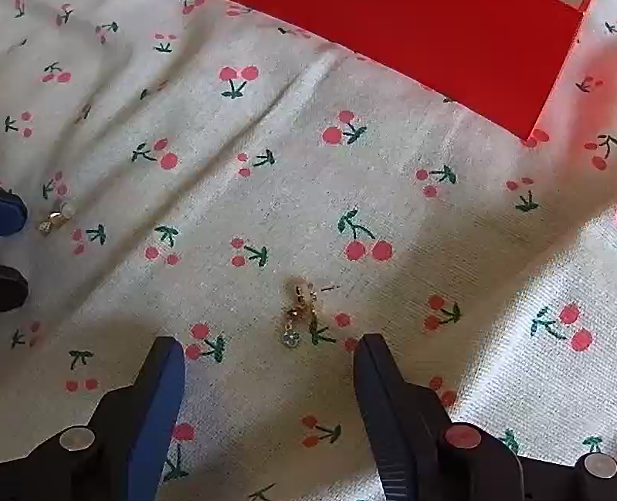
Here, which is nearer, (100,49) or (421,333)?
(421,333)

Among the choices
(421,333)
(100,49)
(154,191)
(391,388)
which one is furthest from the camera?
(100,49)

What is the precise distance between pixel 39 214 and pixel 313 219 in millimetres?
96

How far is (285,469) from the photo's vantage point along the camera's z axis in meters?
0.107

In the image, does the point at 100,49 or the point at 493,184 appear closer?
the point at 493,184

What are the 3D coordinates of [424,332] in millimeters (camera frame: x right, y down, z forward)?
(32, 23, 127)

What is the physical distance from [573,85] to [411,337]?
12.5 cm

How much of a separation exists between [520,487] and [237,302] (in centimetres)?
9.0

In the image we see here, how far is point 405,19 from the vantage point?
14.4 cm

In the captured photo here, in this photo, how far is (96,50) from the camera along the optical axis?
0.180 metres

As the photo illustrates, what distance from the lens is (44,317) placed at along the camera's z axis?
0.426 ft

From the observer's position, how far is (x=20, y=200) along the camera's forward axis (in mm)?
150

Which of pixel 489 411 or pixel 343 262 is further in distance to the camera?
pixel 343 262

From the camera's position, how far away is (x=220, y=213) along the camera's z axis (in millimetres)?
145

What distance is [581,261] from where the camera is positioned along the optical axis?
0.113 metres

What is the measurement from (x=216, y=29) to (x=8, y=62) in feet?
0.349

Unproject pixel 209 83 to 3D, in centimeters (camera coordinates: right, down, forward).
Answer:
(-3.6, -6.2, 16.7)

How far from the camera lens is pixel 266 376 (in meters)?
0.123

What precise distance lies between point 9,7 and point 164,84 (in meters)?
0.140

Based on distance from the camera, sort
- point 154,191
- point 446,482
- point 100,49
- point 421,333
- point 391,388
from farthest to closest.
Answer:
point 100,49
point 154,191
point 421,333
point 391,388
point 446,482

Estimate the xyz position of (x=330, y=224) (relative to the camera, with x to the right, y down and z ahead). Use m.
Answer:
(0.007, -0.008, 0.144)

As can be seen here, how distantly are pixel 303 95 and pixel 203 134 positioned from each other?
0.038 metres

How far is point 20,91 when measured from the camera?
0.173 meters
